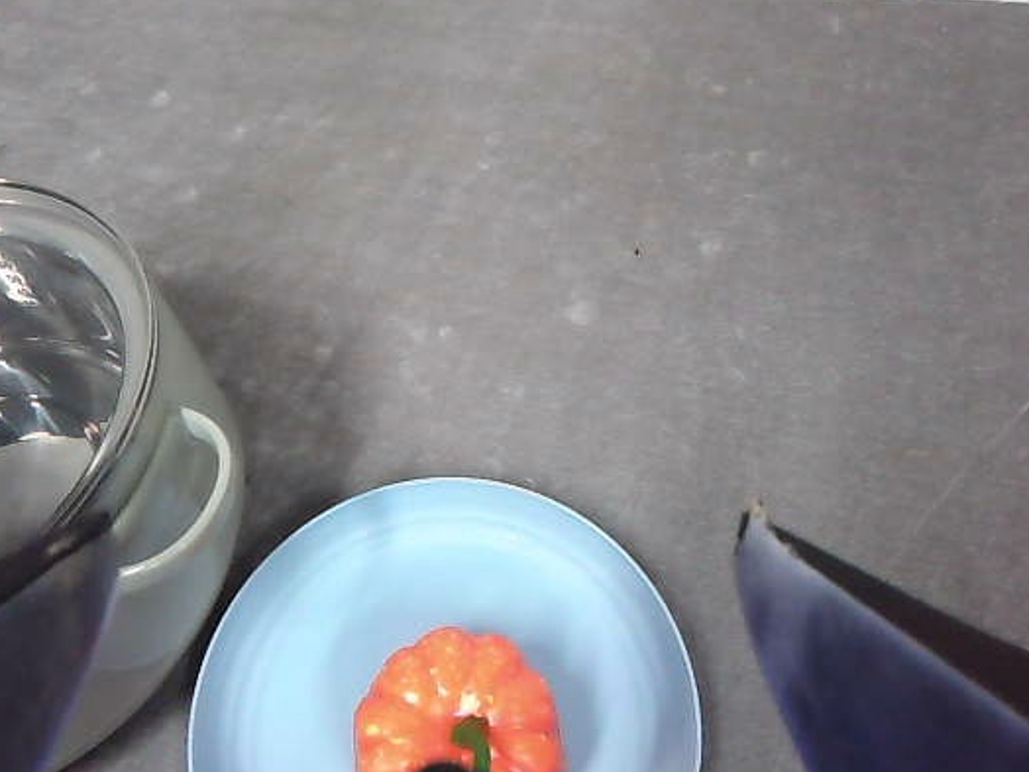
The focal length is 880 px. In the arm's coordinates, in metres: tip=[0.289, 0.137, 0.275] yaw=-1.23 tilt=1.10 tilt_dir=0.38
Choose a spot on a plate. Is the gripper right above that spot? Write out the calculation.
Plate: at (317, 641)
Spot straight below the gripper: below the picture
Error right in the picture: about -0.067 m
Error up in the picture: about 0.098 m
Picture right, in the arm's axes = (cos(yaw), sin(yaw)) = (cos(-1.23), sin(-1.23)) = (0.334, -0.942)
Picture up, in the arm's axes = (-sin(yaw), cos(yaw)) = (0.942, 0.334)
Move = error right * picture right + error up * picture up = -0.067 * (0.334, -0.942) + 0.098 * (0.942, 0.334) = (0.070, 0.096) m
Target = tip + move = (0.289, 0.137) + (0.070, 0.096) = (0.359, 0.233) m
Distance to move = sqrt(0.070^2 + 0.096^2) = 0.119 m
Lined up (within 0.02 m)? 0.119 >= 0.02, so no
